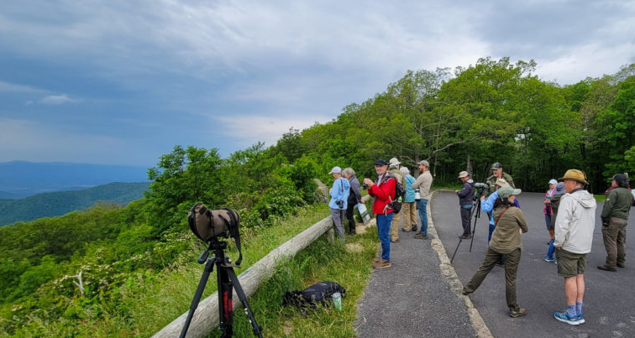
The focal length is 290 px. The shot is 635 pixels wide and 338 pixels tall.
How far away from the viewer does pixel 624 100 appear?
2811cm

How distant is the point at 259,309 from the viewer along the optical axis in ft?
11.9

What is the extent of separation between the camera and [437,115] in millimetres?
29634

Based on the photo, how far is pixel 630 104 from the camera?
2727 cm

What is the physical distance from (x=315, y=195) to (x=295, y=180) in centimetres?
137

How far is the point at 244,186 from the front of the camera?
563 inches

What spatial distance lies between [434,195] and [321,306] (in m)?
18.7

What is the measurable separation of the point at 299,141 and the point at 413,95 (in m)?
32.1

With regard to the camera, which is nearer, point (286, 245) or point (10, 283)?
point (286, 245)

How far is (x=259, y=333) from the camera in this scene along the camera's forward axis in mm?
2510

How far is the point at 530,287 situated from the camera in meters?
4.69

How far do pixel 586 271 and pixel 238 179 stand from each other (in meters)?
13.2

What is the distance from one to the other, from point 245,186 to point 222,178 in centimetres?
398

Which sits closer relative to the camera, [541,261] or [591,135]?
[541,261]

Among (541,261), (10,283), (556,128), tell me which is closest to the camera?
(541,261)

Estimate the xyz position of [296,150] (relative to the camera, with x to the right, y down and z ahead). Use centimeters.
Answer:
(-411, -366, 5723)

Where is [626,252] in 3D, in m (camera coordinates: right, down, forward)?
(7.10, 1.92, 6.52)

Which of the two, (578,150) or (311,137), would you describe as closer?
(578,150)

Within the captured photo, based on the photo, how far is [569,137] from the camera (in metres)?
28.4

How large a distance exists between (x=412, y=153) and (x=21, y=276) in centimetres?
3339

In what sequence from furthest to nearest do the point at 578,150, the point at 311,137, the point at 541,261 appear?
the point at 311,137, the point at 578,150, the point at 541,261

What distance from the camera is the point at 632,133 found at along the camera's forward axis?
28.0 m

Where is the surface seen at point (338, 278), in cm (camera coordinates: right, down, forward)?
(37, 189, 497)
